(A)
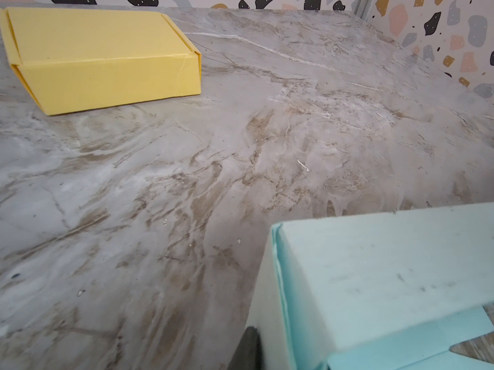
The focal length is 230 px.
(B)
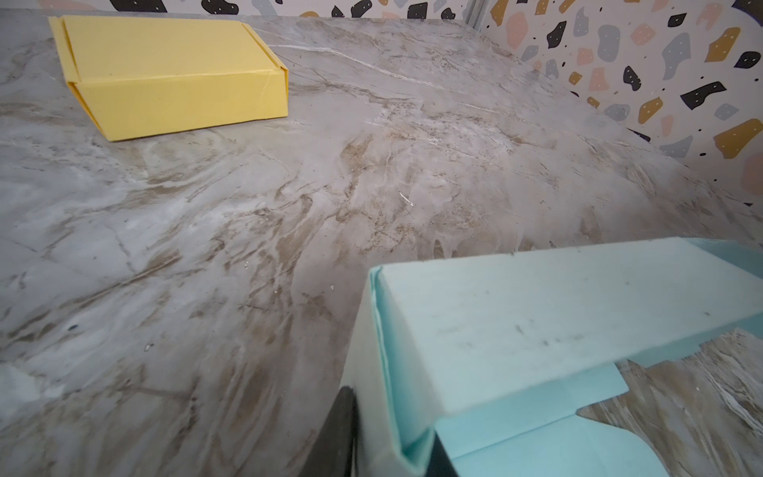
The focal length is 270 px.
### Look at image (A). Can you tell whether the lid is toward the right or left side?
Left

